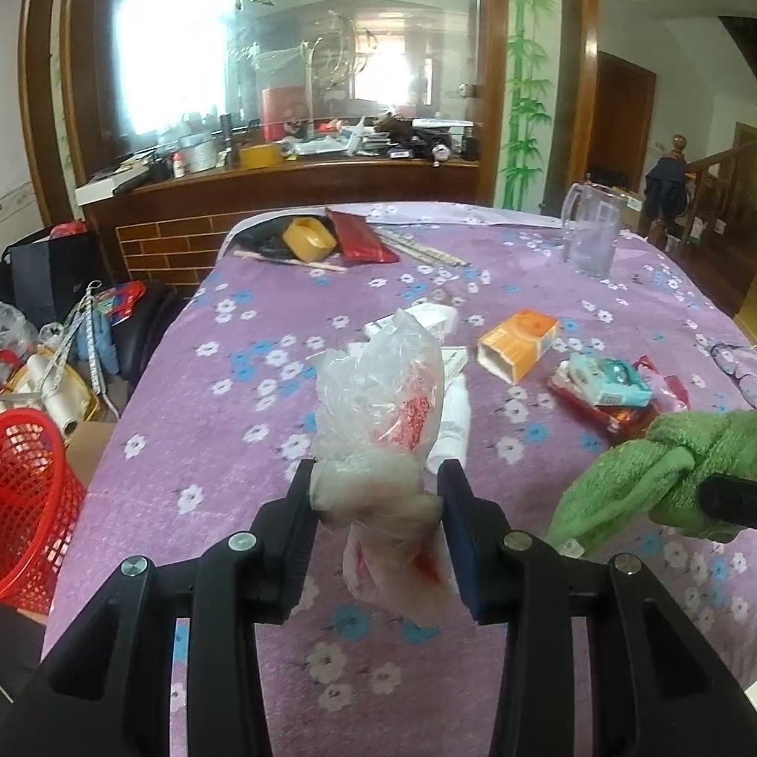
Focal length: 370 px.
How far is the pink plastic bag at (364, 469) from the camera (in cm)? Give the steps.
Actual span: about 3.2 cm
Endpoints: (313, 471), (423, 467)
Apparent span = sqrt((423 - 313)^2 + (471 - 467)^2) = 110 px
Depth = focal length * actual span / apparent span = 370 * 3.2 / 110 = 10.8 cm
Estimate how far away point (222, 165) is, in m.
0.860
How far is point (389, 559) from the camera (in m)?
0.108
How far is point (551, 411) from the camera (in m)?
0.319
